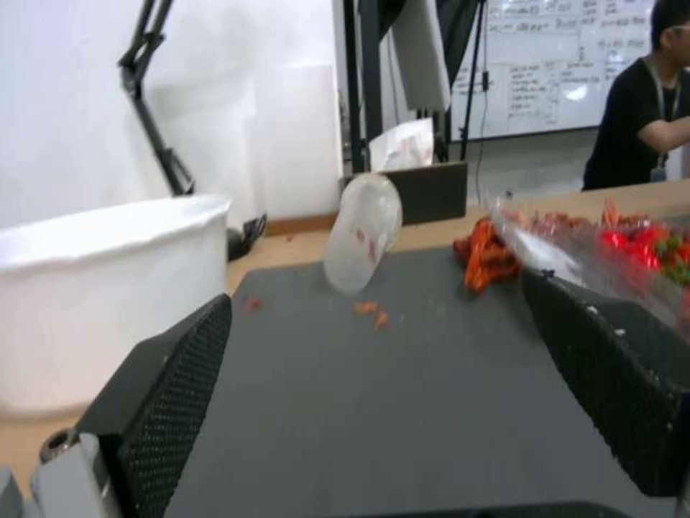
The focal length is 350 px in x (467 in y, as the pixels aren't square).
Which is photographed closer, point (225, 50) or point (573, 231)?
point (573, 231)

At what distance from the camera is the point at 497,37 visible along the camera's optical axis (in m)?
2.330

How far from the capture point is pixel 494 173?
2652 mm

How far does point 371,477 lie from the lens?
0.185 metres

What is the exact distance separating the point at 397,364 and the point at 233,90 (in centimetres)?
60.7

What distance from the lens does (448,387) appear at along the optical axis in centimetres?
24.0

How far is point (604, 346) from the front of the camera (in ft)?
0.267

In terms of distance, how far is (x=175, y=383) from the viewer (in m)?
0.085

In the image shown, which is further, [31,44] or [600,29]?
[600,29]

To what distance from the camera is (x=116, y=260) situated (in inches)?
9.70

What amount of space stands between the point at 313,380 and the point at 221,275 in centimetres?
13.8

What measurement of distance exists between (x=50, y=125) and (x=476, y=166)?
8.314 feet

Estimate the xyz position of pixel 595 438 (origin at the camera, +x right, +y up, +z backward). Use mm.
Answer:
(137, -71, -188)

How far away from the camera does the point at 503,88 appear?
239.9cm

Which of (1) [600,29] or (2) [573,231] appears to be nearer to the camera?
(2) [573,231]

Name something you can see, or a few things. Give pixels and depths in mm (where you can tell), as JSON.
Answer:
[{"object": "large white bowl", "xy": [108, 288], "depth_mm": 252}, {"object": "clear plastic cup", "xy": [364, 232]}]

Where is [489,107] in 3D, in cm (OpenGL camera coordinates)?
(101.5, 81.4, -242.9)

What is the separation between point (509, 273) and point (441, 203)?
0.289 metres
